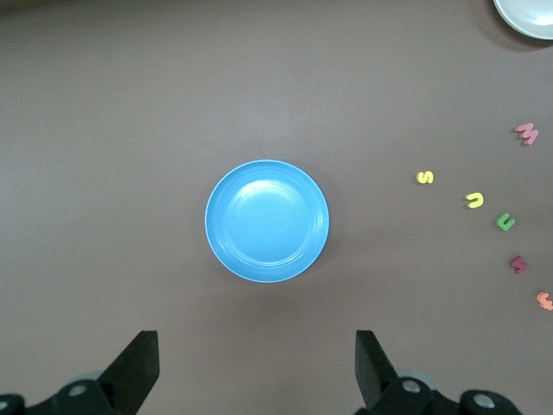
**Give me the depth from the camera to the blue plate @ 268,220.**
0.550 metres

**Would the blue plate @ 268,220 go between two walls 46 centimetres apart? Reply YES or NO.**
YES

